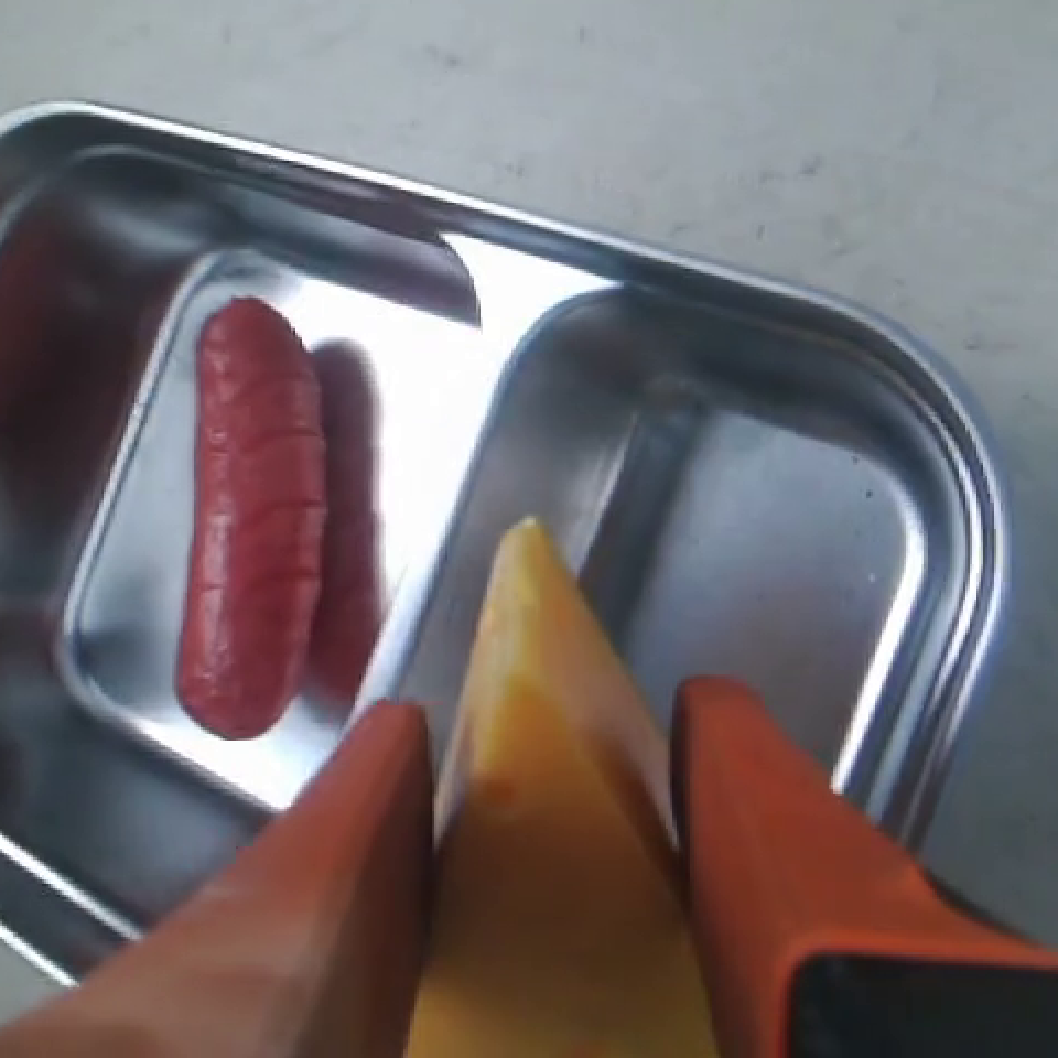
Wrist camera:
[request] If a divider is placed between the red sausage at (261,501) and the yellow cheese, on which side of it in the image does the yellow cheese end up, right or left?
[reply] right
[request] Which of the red sausage or the yellow cheese survives longer if the picture is cropped downward from its top?
[reply] the yellow cheese
[request] Rotate this image 180 degrees: would the yellow cheese then appear higher than the red sausage?
[reply] yes
[request] What sign is the red sausage's horizontal offset from centre if rightward counts as positive, negative or positive?
[reply] negative
